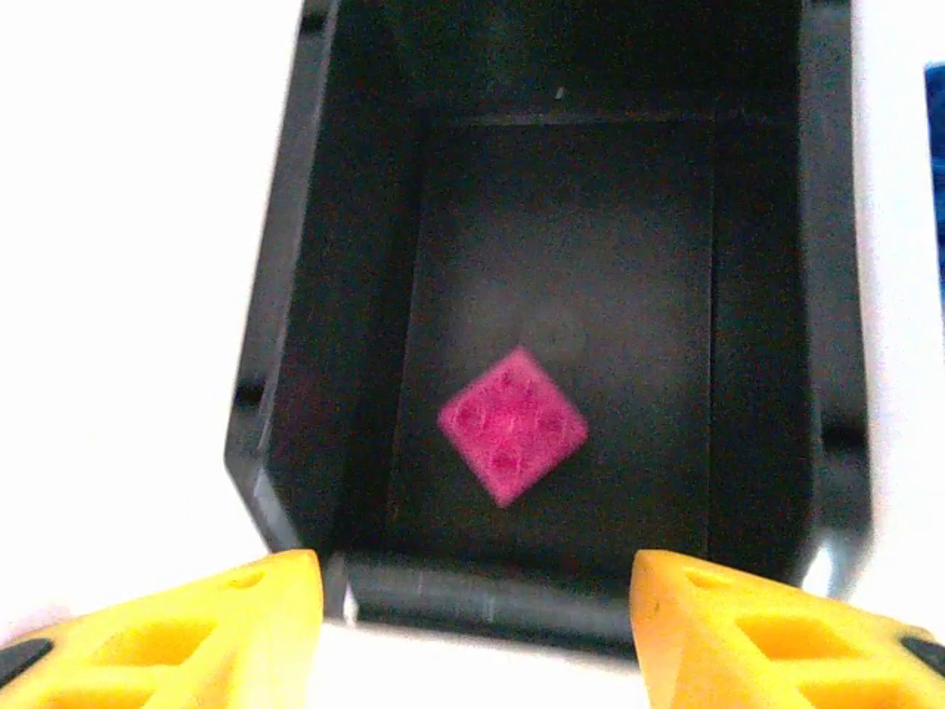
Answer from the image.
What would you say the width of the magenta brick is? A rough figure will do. 33 millimeters
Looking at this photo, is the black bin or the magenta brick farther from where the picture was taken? The black bin
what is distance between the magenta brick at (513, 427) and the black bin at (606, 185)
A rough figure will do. 90 millimeters
